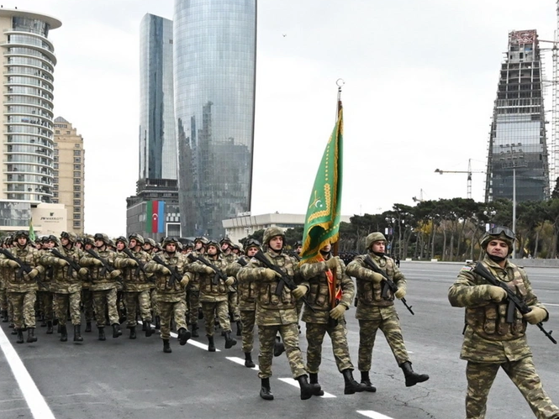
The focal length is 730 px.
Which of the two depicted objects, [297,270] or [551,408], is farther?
[297,270]

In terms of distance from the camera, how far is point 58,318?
1329cm

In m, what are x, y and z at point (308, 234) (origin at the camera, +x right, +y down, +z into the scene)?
(0.32, 0.30, 8.39)

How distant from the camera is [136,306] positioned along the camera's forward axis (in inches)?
532

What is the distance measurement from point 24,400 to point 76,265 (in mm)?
5542

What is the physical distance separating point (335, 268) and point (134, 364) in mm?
3560

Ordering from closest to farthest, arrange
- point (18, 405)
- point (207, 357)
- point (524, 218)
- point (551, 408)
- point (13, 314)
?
point (551, 408) → point (18, 405) → point (207, 357) → point (13, 314) → point (524, 218)

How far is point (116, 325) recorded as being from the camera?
1324 centimetres

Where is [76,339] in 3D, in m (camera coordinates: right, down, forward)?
(-3.60, 2.31, 12.53)

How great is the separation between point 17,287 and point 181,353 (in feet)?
12.2

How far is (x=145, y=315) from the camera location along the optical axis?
13.1 meters

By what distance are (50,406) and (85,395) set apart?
65cm

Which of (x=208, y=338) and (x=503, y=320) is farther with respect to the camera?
(x=208, y=338)

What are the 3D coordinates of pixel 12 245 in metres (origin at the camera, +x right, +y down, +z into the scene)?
(-5.55, 0.75, 14.67)

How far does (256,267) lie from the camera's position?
853cm

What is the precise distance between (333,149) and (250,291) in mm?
2056

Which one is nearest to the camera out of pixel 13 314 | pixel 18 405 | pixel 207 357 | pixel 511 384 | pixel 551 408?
pixel 551 408

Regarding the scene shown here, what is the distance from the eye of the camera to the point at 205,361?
10.4 m

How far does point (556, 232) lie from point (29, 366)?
64.4 m

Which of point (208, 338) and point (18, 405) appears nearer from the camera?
point (18, 405)

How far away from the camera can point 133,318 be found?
13476 millimetres

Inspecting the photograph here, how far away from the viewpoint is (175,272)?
39.3ft

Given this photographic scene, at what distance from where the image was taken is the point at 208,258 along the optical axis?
12607 mm
